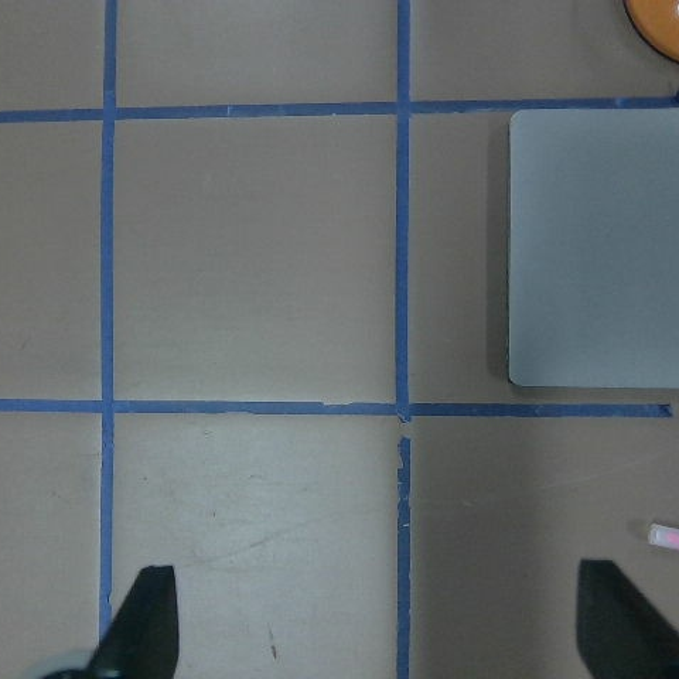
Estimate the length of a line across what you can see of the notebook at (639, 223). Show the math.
Actual size ≈ 20.2 cm
Endpoints: (639, 111), (639, 386)
Apparent size = 386 − 111 = 275 px
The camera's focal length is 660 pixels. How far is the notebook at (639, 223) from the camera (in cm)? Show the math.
Distance = focal length × actual size ÷ apparent size = 660 × 20.2 ÷ 275 = 48.5 cm
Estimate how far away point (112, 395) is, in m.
0.53
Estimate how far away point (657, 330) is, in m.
0.49
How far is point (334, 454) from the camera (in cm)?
51.4
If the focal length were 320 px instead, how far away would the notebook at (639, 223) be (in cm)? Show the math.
Distance = focal length × actual size ÷ apparent size = 320 × 20.2 ÷ 275 = 23.5 cm
